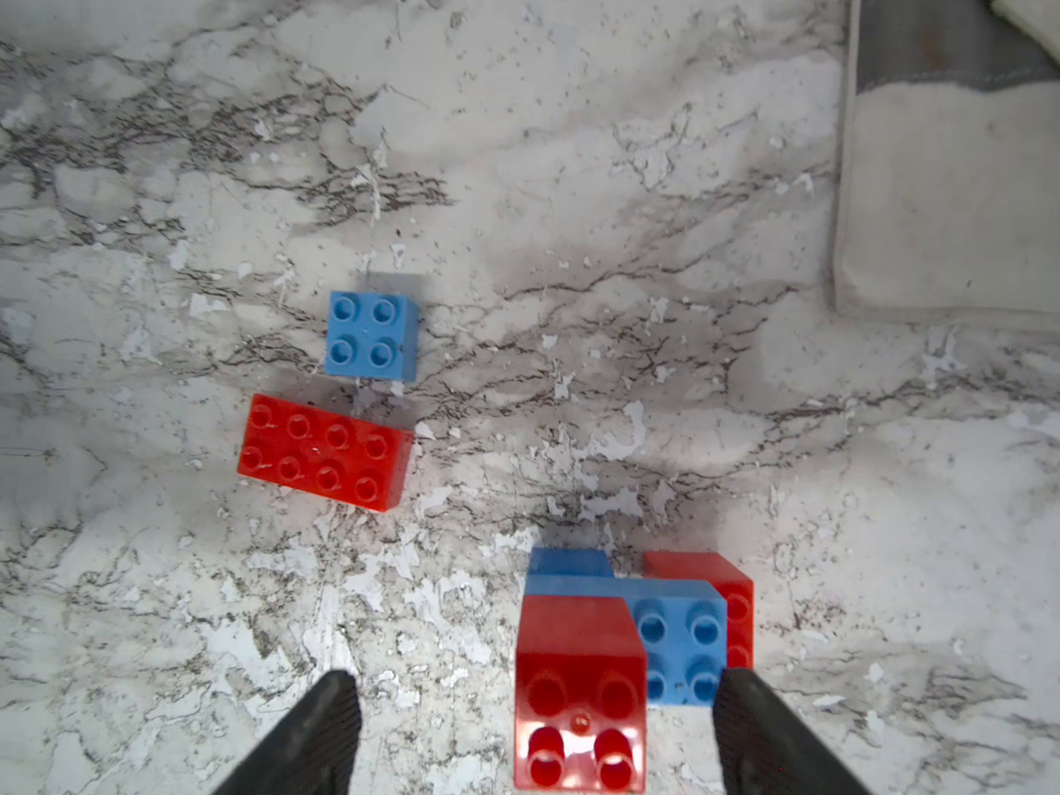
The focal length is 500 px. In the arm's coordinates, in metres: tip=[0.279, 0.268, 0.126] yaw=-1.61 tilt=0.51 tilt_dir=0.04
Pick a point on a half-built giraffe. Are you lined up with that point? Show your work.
Half-built giraffe: at (578, 654)
Going straight down, the gripper lands at: (532, 647)
Gap right in the picture: about 0.011 m
Gap up in the picture: about -0.001 m
Picture right, in the arm's axes = (cos(yaw), sin(yaw)) = (cos(-1.61), sin(-1.61)) = (-0.039, -0.999)
Picture up, in the arm's axes = (-sin(yaw), cos(yaw)) = (0.999, -0.039)
Move = gap right * picture right + gap up * picture up = 0.011 * (-0.039, -0.999) + (-0.001) * (0.999, -0.039) = (-0.001, -0.011) m
New position = tip + move = (0.279, 0.268) + (-0.001, -0.011) = (0.278, 0.257) m
Length of the move = sqrt((-0.001)^2 + (-0.011)^2) = 0.011 m
Lined up (within 0.02 m)? 0.011 < 0.02, so yes
